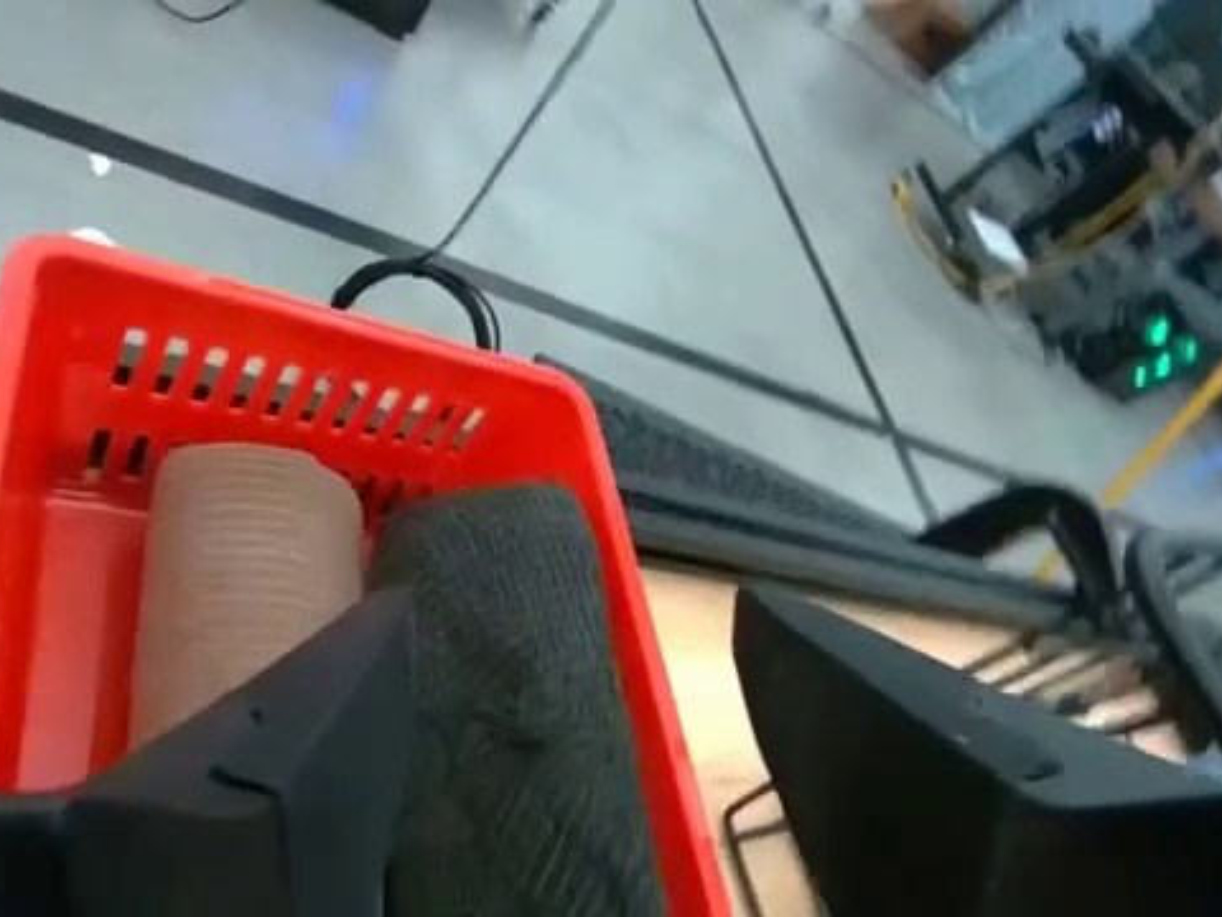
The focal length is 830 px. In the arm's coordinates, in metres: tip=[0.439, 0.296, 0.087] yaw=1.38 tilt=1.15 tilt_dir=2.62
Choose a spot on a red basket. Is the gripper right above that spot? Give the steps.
Red basket: at (146, 357)
Spot straight below the gripper: (431, 704)
Offset right in the picture ≈ -0.057 m
Offset up in the picture ≈ 0.049 m
Picture right, in the arm's axes = (cos(yaw), sin(yaw)) = (cos(1.38), sin(1.38)) = (0.190, 0.982)
Picture up, in the arm's axes = (-sin(yaw), cos(yaw)) = (-0.982, 0.190)
Move = offset right × picture right + offset up × picture up = -0.057 × (0.190, 0.982) + 0.049 × (-0.982, 0.190) = (-0.059, -0.047) m
Target = tip + move = (0.439, 0.296) + (-0.059, -0.047) = (0.380, 0.249) m
Length of the move = √((-0.059)² + (-0.047)²) = 0.075 m
Lined up (within 0.02 m)? 0.075 ≥ 0.02, so no
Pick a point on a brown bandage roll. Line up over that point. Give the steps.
Brown bandage roll: at (253, 561)
Spot straight below the gripper: (431, 704)
Offset right in the picture ≈ -0.030 m
Offset up in the picture ≈ 0.022 m
Picture right, in the arm's axes = (cos(yaw), sin(yaw)) = (cos(1.38), sin(1.38)) = (0.190, 0.982)
Picture up, in the arm's axes = (-sin(yaw), cos(yaw)) = (-0.982, 0.190)
Move = offset right × picture right + offset up × picture up = -0.030 × (0.190, 0.982) + 0.022 × (-0.982, 0.190) = (-0.027, -0.025) m
Target = tip + move = (0.439, 0.296) + (-0.027, -0.025) = (0.412, 0.271) m
Length of the move = √((-0.027)² + (-0.025)²) = 0.037 m
Lined up before moving (within 0.02 m)? 0.037 ≥ 0.02, so no
